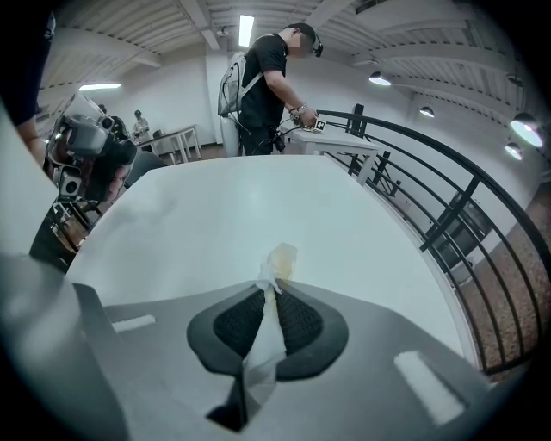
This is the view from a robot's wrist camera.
Q1. Guess how far the table located at (215, 215) is from the lens. Use mm.
A1. The camera is 173 millimetres from the table located at (215, 215).

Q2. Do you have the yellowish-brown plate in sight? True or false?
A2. False.

